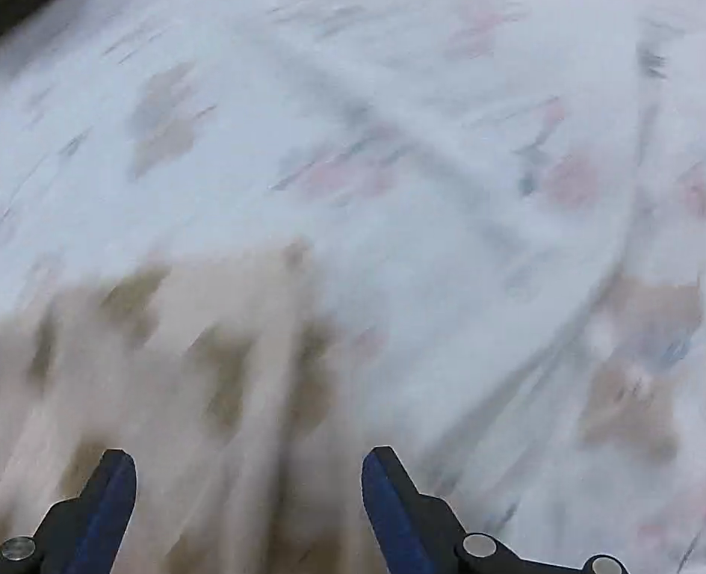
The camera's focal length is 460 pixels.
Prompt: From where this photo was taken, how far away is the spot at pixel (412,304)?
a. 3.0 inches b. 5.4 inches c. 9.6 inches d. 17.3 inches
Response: b. 5.4 inches

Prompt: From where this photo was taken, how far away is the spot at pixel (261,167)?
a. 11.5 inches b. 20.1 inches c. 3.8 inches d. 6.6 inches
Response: d. 6.6 inches

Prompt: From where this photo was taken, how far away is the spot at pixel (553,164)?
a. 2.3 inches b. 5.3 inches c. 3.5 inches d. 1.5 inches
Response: b. 5.3 inches

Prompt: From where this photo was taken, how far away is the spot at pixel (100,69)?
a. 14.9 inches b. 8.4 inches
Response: b. 8.4 inches

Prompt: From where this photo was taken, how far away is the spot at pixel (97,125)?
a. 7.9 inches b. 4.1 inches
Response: a. 7.9 inches

